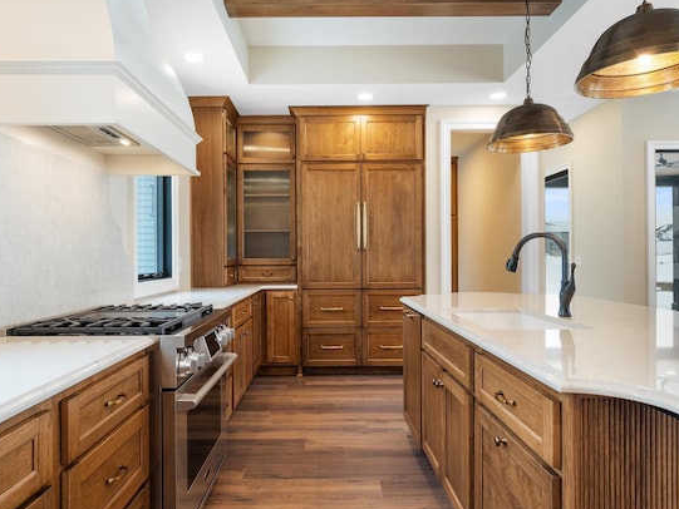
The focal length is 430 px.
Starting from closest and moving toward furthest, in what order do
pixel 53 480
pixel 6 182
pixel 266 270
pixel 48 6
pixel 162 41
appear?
pixel 53 480 → pixel 48 6 → pixel 6 182 → pixel 162 41 → pixel 266 270

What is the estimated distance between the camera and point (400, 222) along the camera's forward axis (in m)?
4.12

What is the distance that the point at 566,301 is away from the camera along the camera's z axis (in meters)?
1.87

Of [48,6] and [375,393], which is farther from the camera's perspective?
[375,393]

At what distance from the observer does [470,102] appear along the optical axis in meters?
4.07

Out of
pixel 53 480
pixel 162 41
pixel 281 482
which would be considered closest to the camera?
pixel 53 480

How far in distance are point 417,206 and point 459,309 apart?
2068 millimetres

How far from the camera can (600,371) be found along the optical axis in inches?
40.4

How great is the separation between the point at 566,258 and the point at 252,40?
2886mm

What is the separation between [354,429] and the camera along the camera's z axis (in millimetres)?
2819

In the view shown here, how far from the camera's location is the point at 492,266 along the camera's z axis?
5.76 metres

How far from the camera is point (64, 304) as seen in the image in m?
1.90

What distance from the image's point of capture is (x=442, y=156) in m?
4.13

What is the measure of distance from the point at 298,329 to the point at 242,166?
1725 mm

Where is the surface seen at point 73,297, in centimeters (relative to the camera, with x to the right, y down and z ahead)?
(-125, 20, 196)

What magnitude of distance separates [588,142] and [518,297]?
2.61m

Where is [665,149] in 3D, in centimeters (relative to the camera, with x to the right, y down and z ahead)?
(290, -94, 393)

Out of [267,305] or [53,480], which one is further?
[267,305]

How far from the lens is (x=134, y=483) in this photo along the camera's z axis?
4.60 feet

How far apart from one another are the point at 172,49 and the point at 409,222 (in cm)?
246

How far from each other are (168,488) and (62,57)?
1509mm

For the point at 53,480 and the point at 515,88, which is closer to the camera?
the point at 53,480

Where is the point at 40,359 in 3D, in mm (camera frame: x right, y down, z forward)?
(-838, 294, 1170)
